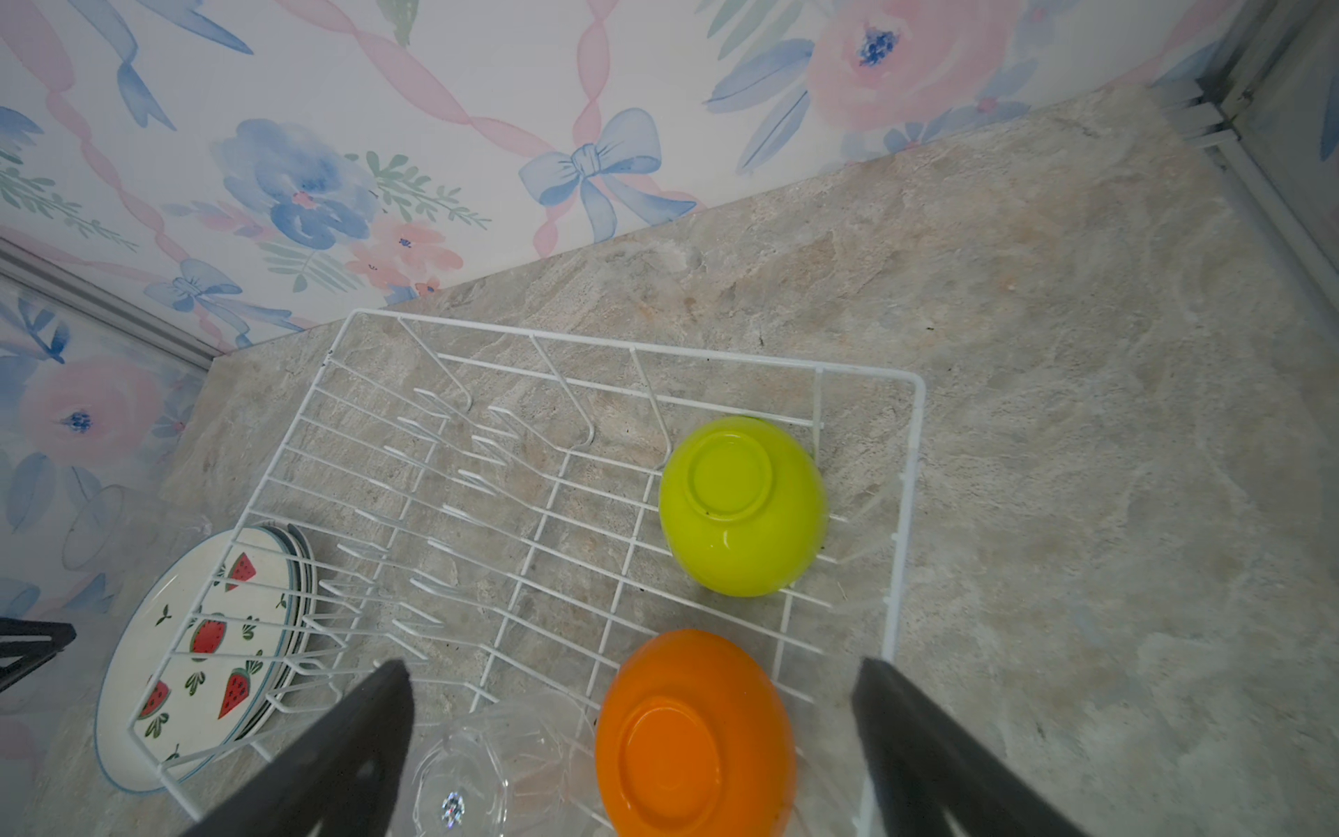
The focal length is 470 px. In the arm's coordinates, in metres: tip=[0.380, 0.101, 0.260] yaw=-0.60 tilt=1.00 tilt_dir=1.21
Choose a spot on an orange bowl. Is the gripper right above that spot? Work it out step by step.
Orange bowl: pixel (696, 731)
Where the gripper would land: (750, 686)
Gap right in the image ≈ -0.025 m
Gap up in the image ≈ -0.018 m
Image right, in the arm's axes = (cos(yaw), sin(yaw)) = (cos(-0.60), sin(-0.60)) = (0.825, -0.565)
Image up, in the arm's axes = (-sin(yaw), cos(yaw)) = (0.565, 0.825)
Move = gap right · image right + gap up · image up = -0.025 · (0.825, -0.565) + (-0.018) · (0.565, 0.825) = (-0.031, -0.001) m
New position = tip + move = (0.380, 0.101) + (-0.031, -0.001) = (0.349, 0.100) m
Distance to move = √((-0.031)² + (-0.001)²) = 0.031 m
Lined up (within 0.02 m)? 0.031 ≥ 0.02, so no
